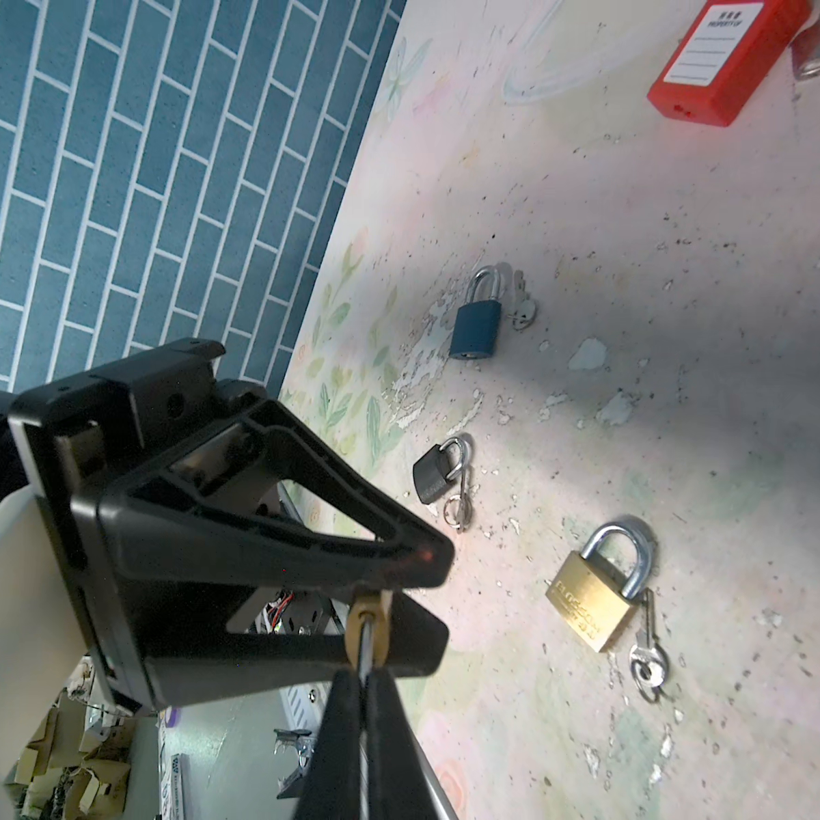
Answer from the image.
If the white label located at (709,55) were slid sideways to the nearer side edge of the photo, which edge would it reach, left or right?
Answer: Right
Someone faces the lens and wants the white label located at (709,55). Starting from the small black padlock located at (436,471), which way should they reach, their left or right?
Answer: Left
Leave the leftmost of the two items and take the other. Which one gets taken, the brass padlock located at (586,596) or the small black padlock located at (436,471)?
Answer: The brass padlock
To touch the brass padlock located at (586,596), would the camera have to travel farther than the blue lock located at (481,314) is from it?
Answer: No
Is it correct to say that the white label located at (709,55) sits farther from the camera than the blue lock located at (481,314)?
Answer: No
